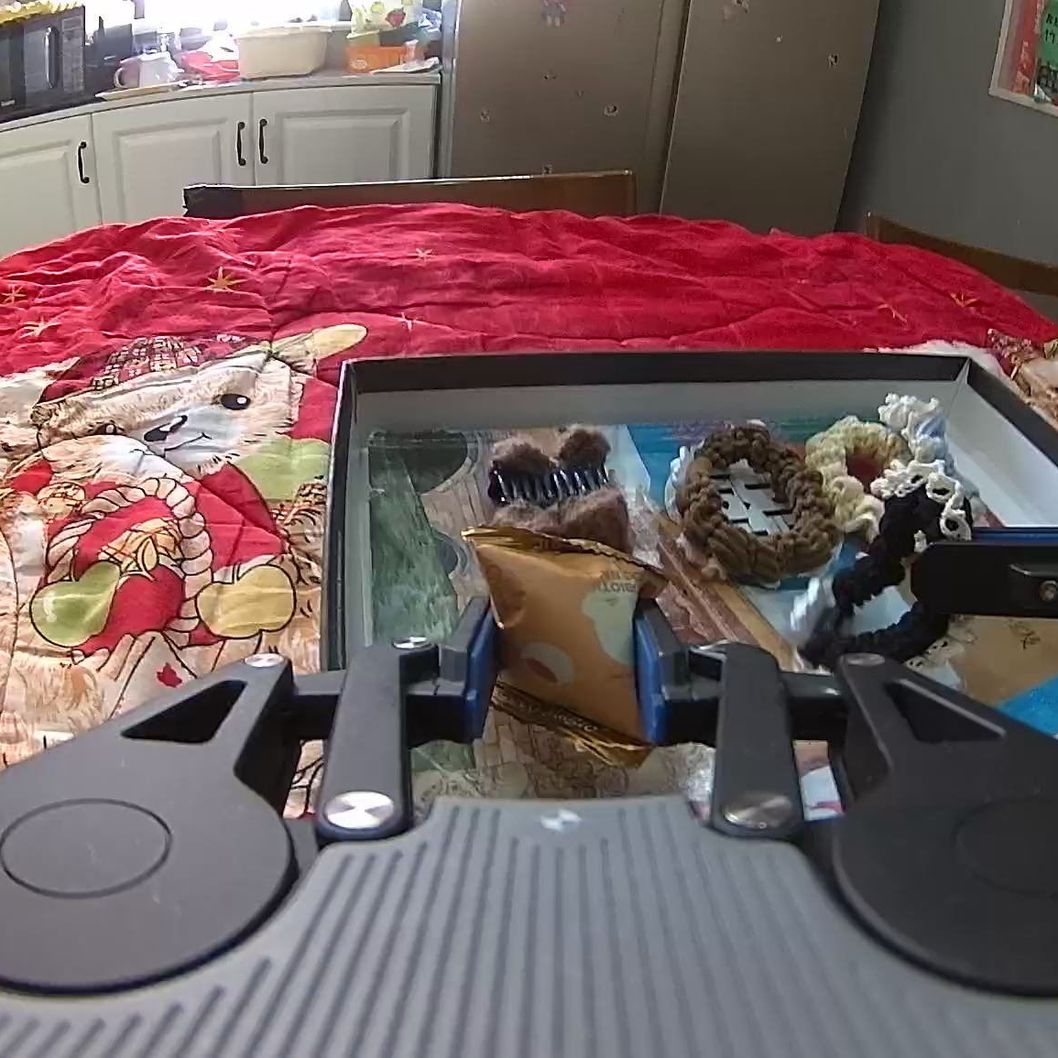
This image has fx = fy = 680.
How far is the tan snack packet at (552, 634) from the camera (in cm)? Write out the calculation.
Real size ≈ 3.6 cm
Opposite edges: (544, 700), (566, 538)
Size in the image = √((566 - 544)² + (700 - 538)²) = 163 px
Depth = focal length · real size / size in the image = 680 · 3.6 / 163 = 15.0 cm
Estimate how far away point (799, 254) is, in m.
0.541
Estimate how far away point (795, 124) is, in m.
1.307
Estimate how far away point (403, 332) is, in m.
0.351
